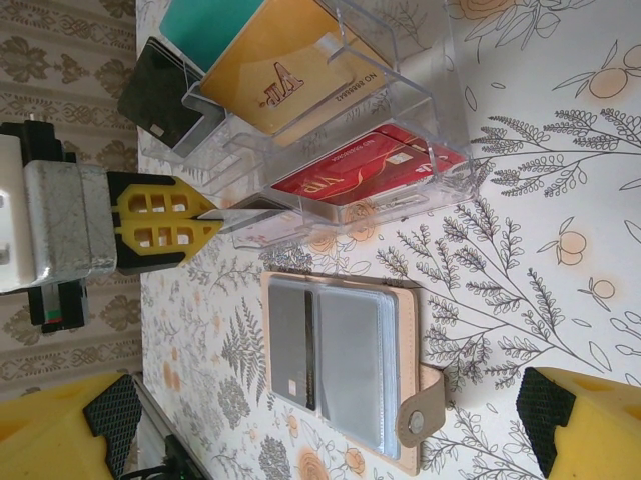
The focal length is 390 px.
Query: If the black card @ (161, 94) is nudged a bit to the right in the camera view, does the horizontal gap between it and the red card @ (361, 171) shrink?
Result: yes
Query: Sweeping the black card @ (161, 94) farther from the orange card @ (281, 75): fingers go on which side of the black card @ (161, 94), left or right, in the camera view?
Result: right
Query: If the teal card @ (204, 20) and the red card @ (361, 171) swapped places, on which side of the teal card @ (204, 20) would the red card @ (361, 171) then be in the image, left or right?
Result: left
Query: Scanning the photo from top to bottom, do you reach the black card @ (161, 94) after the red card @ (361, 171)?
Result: no
